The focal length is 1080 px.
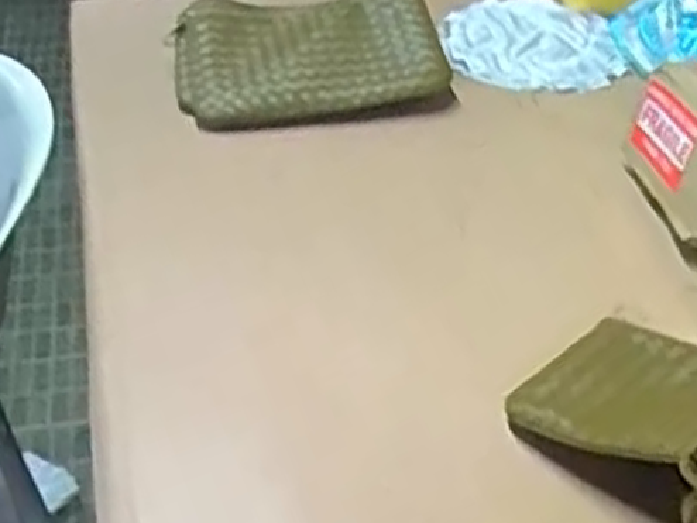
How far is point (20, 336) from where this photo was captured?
181.2 centimetres

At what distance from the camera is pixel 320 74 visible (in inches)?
34.25

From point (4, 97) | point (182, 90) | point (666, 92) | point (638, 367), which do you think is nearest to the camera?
point (638, 367)

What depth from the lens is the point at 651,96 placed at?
0.767 m

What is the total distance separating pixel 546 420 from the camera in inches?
22.85

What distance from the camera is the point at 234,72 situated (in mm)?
858

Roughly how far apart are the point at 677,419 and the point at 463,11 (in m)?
0.556

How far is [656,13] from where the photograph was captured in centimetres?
96.5

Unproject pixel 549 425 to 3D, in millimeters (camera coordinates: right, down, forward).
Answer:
(107, 86, 577)

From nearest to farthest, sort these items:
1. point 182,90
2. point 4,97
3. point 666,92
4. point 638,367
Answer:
point 638,367 < point 666,92 < point 182,90 < point 4,97

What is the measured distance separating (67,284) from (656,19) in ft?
4.186

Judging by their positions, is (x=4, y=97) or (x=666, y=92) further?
(x=4, y=97)

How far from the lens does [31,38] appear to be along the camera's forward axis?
2583 millimetres

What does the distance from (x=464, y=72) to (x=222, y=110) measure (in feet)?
0.723

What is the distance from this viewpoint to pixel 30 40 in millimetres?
2586

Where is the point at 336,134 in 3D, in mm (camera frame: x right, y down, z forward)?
(-10, -103, 862)

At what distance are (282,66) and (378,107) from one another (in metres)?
0.085

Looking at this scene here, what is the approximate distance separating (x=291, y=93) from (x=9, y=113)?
288 millimetres

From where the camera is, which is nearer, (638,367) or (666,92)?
(638,367)

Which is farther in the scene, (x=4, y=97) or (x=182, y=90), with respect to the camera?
(x=4, y=97)

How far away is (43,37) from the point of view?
254.9 cm

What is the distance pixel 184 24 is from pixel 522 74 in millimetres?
298

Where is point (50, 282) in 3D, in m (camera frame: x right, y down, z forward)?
(-0.532, 0.037, 1.925)
